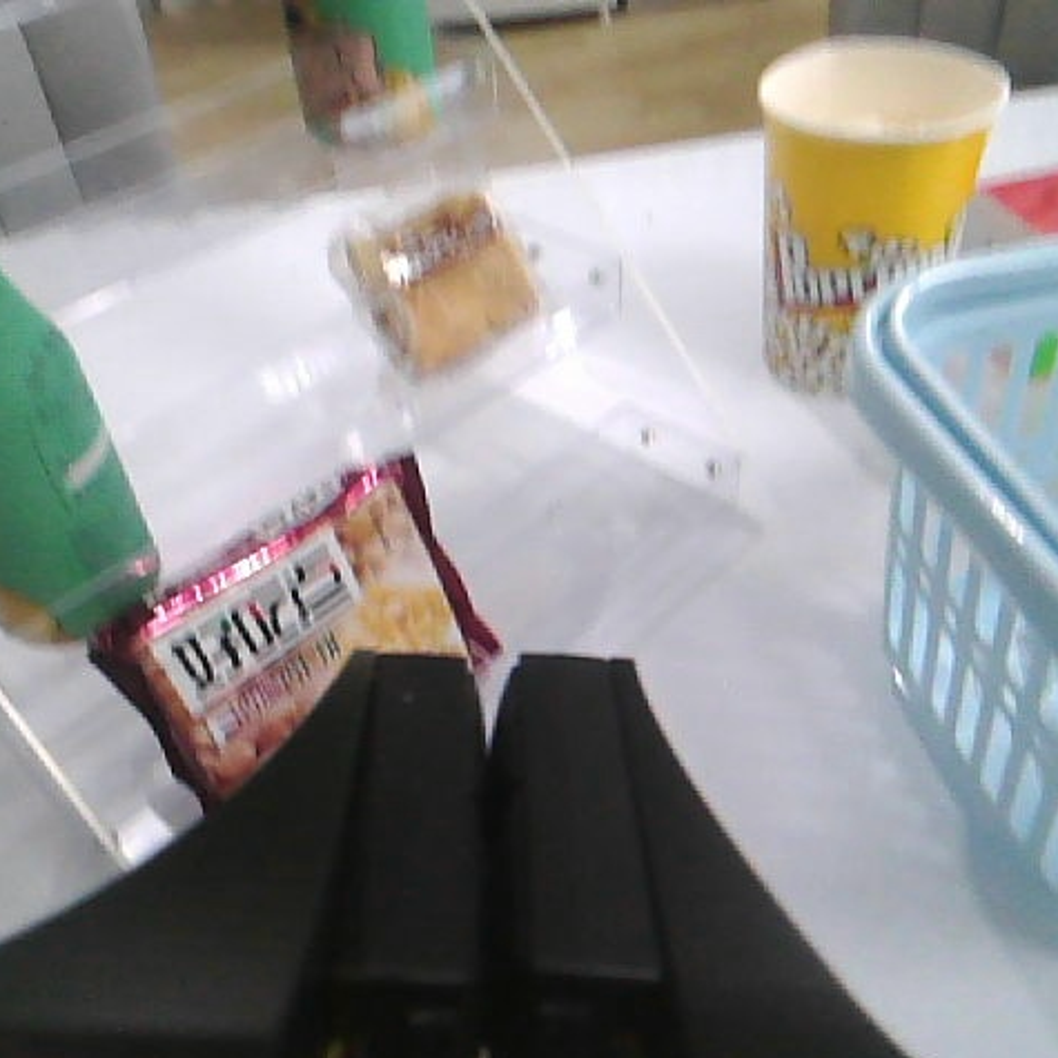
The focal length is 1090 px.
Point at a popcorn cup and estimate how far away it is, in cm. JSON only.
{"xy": [900, 206], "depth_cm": 54.1}
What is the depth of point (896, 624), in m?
0.463
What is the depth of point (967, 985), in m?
0.390
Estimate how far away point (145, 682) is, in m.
0.383
